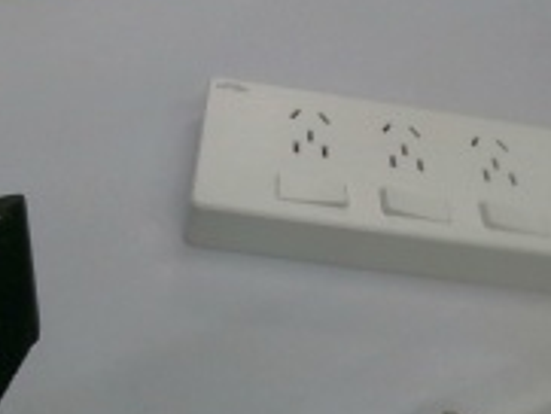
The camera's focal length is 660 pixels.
Looking at the strip located at <415, 190> and the point at <50, 1>, what sits nearer the lens is the strip located at <415, 190>.
The depth at the point at <223, 53> is thirty-eight centimetres.
Measured from the camera, the point at <28, 108> is thirty-one centimetres away.
The distance from the camera to the point at <19, 400> is twenty-two centimetres.
The distance between the lens and the point at <345, 83> is thirty-seven centimetres.
Relative to the camera, the point at <488, 391> sits at a depth of twenty-five centimetres.
The point at <494, 378> has a depth from the camera of twenty-six centimetres.
The actual distance between the point at <345, 83> and the strip located at <415, 190> is close to eleven centimetres.
